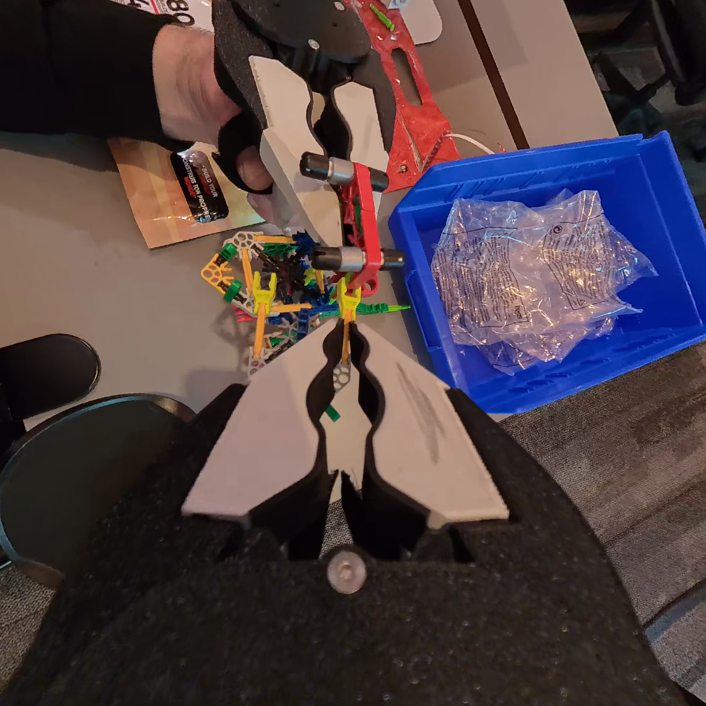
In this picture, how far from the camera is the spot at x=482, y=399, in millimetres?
315 mm
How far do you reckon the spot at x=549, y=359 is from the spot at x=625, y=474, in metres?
1.346 m
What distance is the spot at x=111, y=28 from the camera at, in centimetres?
22.0 cm
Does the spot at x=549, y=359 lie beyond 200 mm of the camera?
yes
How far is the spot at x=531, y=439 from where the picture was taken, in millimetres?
1220 mm
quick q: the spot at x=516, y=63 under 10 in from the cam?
no
